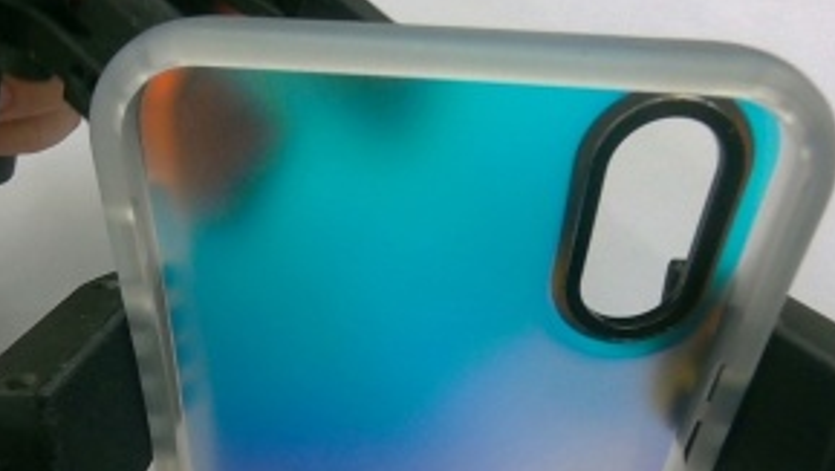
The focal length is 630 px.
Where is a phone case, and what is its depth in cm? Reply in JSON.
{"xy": [440, 434], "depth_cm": 7.7}
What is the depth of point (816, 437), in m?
0.067
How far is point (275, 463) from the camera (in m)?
0.083
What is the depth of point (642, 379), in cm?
7.3
